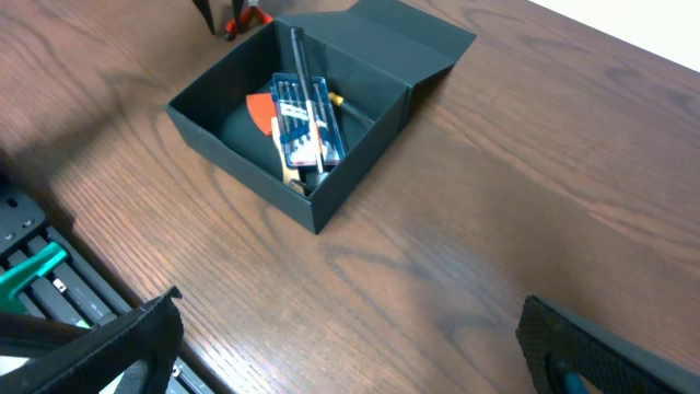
**Question:** Distance of the spot at pixel 296,108 from the lens, in cm? Tell me briefly.
**Answer:** 43.0 centimeters.

**Question:** Is the spot at pixel 144,20 or is the spot at pixel 529,325 the farther one from the camera? Tell me briefly.
**Answer:** the spot at pixel 144,20

**Question:** From where this photo was taken, how far away is the spot at pixel 352,139, in cm? Tell me briefly.
**Answer:** It's about 45.0 centimeters away.

